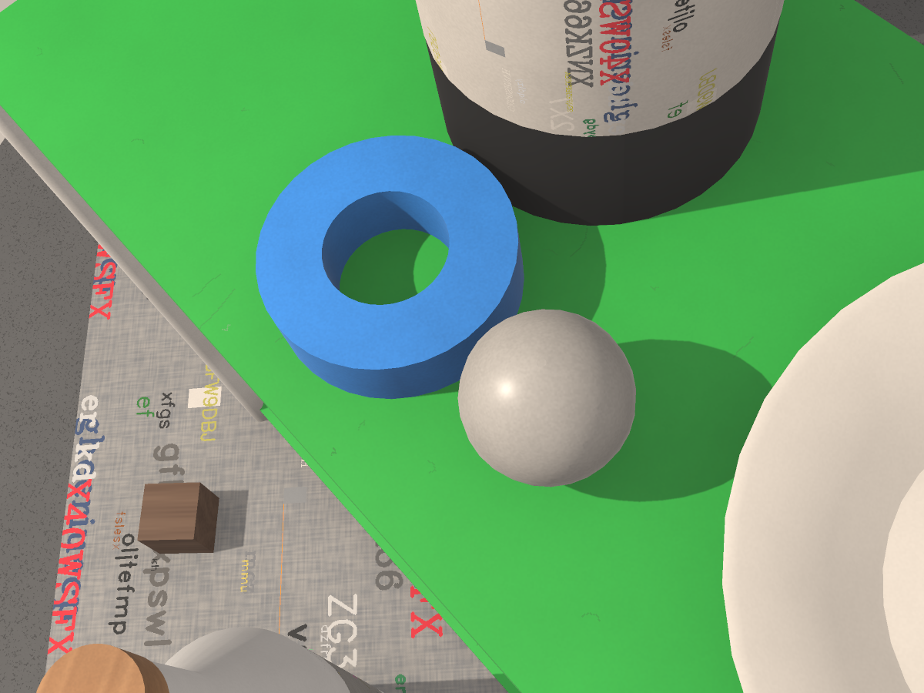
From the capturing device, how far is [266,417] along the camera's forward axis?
61.2 cm

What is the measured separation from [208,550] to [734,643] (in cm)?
43.3

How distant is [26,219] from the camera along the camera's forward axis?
71.1 cm

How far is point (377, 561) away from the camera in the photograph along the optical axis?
1.919 ft

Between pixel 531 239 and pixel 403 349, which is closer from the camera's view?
pixel 403 349

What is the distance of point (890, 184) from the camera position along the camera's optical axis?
0.892 ft

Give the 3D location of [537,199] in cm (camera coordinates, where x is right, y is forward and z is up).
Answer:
(1.9, 27.3, 3.8)

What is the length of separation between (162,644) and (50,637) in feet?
0.217

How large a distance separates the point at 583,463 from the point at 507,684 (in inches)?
13.45

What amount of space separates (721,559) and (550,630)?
42 mm

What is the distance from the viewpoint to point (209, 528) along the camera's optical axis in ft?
1.952

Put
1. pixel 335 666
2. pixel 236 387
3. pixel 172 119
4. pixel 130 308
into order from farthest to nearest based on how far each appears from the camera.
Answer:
pixel 130 308 > pixel 236 387 > pixel 335 666 > pixel 172 119

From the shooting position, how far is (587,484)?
25.0cm

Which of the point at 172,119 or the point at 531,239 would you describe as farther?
the point at 172,119

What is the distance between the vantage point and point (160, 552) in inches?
23.62

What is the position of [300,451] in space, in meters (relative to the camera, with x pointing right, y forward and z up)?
(-0.091, 0.600, -0.059)

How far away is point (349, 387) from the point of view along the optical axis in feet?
0.865

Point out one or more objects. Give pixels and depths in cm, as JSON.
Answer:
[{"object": "cube", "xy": [179, 518], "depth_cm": 57.6}, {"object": "ball", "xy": [547, 397], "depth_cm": 21.9}]
